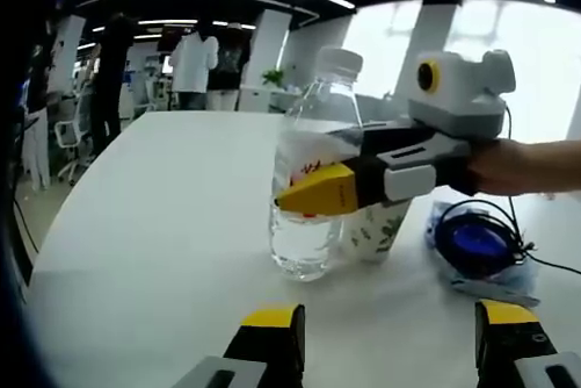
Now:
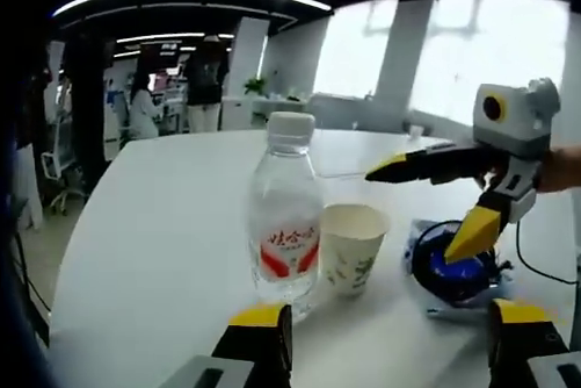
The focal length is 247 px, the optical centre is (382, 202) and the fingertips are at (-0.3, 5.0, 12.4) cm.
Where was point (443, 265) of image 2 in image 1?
[466, 241]
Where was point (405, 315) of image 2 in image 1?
[427, 285]
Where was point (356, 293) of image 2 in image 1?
[378, 259]
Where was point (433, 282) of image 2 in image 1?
[456, 256]
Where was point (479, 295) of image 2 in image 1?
[504, 272]
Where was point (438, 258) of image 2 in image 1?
[461, 234]
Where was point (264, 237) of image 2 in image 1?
[298, 167]
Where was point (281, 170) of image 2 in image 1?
[327, 100]
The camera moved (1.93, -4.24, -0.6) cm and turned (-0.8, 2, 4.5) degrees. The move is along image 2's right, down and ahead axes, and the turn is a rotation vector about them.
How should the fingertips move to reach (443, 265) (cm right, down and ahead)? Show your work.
In image 1: (466, 241)
Lens distortion: small
With the camera's turn undone = (466, 241) rotated by (0.8, -2, -4.5) degrees = (459, 231)
Disparity in y = 231 − 265 = -34 px
Pixels from centre = 231 − 202 = 29 px
Depth = (focal length × move down − pixels from centre × move ahead) / disparity = (247 × (-4.24) − 29 × (-0.6)) / (-34) = (-1047.28 − (-17.4)) / (-34) = -1029.88 / (-34) = 30.3 cm
Right of the camera ≈ 7.8 cm
Down from the camera ≈ 8.1 cm
From the fingertips = (right, down, depth) − fingertips = (7.8, 8.1, 30.3) − (-0.3, 5.0, 12.4) = (8.1, 3.1, 17.9) cm
Between the fingers? no
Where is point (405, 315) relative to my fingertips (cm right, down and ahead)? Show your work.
In image 1: (427, 285)
Lens distortion: too large to triangulate
Depth by eye ≈ 23.9 cm
Right of the camera ≈ 2.3 cm
Down from the camera ≈ 11.9 cm
From the fingertips = (right, down, depth) − fingertips = (2.3, 11.9, 23.9) − (-0.3, 5.0, 12.4) = (2.6, 6.9, 11.5) cm
Between the fingers? no
